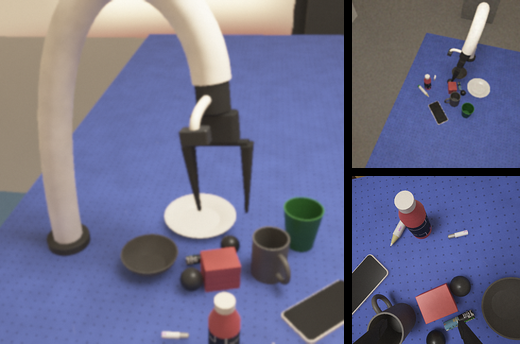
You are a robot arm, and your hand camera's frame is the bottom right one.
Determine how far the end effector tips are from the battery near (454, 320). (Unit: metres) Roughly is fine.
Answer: ~0.16m
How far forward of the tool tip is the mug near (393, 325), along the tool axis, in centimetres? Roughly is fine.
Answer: ~16cm
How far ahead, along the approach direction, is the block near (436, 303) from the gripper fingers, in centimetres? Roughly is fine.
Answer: ~11cm
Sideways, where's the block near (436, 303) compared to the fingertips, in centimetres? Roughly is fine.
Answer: right 2cm
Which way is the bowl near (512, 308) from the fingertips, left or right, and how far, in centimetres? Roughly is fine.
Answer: right 17cm
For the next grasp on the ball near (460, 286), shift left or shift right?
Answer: right
